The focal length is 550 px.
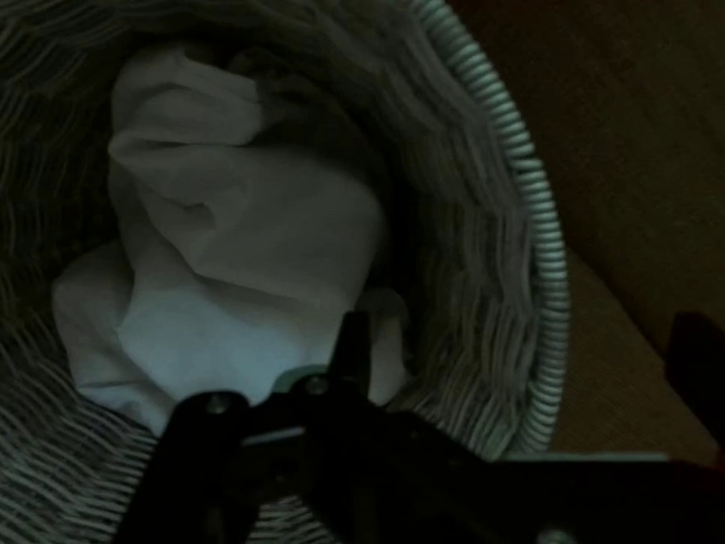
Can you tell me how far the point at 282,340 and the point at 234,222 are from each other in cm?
6.2

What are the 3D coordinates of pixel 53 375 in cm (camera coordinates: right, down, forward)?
(-15.8, 5.3, 30.1)

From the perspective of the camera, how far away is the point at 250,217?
0.275m

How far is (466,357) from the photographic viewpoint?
23.3cm

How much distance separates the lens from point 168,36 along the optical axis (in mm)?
295

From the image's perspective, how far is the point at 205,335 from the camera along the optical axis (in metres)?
0.275

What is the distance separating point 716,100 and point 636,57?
0.071 meters

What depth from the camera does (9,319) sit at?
0.298 m

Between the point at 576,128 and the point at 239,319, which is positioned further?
the point at 576,128

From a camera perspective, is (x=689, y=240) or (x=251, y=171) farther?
(x=689, y=240)

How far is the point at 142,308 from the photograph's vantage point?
27.6cm

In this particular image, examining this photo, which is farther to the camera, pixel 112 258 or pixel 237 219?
pixel 112 258

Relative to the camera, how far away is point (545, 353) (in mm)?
165

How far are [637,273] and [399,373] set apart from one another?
0.870 ft

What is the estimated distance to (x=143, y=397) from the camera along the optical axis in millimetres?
296

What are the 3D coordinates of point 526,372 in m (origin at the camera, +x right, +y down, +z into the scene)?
(0.052, 0.032, 0.172)

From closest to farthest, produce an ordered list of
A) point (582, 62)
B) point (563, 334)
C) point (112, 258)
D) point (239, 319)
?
1. point (563, 334)
2. point (239, 319)
3. point (112, 258)
4. point (582, 62)

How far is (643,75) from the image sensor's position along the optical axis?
0.393 metres

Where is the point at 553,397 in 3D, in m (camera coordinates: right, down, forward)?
(0.059, 0.039, 0.167)

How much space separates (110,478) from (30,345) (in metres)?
0.081

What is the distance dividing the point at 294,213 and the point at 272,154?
0.104 feet

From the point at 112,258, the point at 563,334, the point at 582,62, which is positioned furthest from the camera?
the point at 582,62

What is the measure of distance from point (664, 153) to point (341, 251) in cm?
28.3
